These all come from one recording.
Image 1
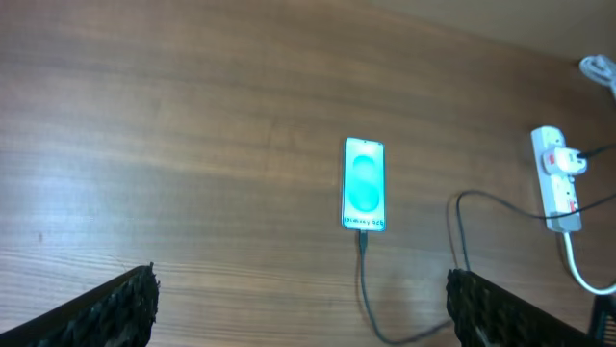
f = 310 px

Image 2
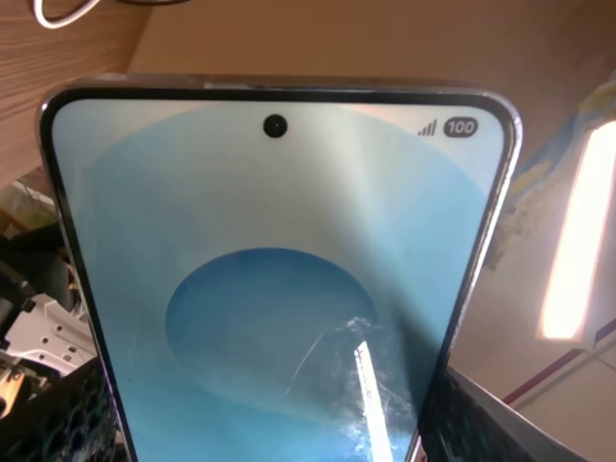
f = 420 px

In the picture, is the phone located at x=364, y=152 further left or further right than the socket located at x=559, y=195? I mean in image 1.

Left.

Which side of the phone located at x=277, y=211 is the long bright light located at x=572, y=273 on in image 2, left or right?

Right.

